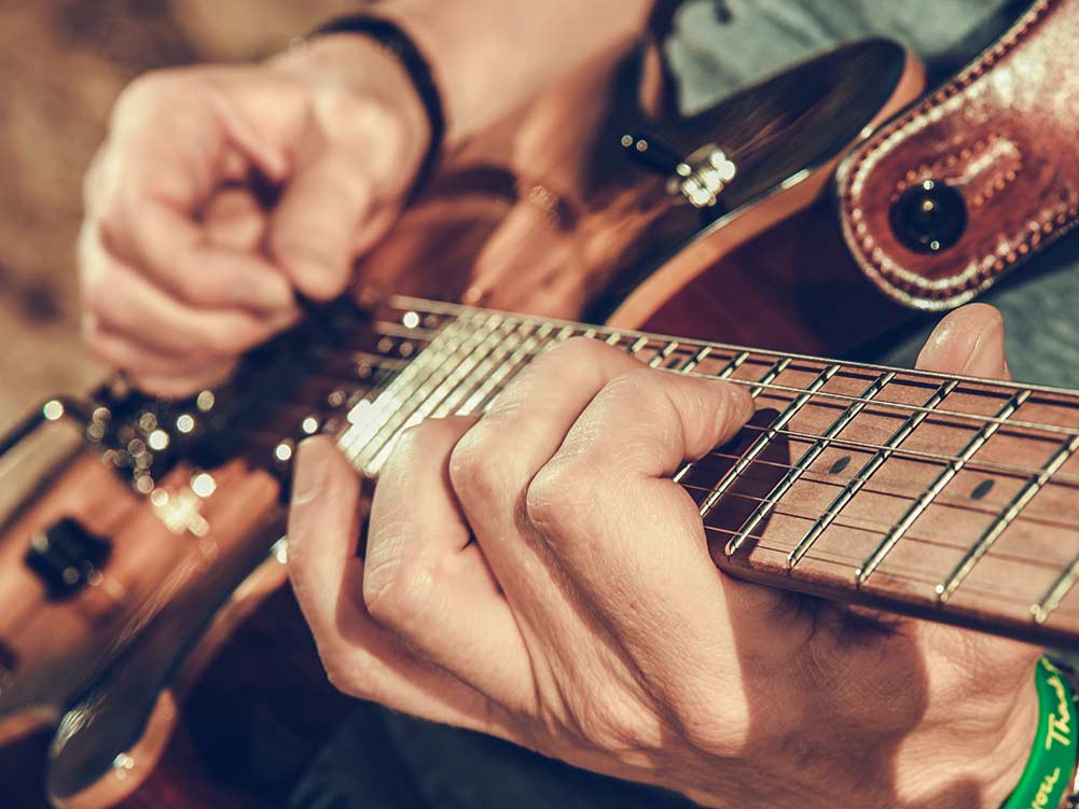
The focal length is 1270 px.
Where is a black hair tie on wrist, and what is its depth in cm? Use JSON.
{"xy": [410, 67], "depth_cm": 49.3}
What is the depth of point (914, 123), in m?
0.322
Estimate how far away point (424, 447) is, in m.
0.275
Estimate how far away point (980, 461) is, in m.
0.230
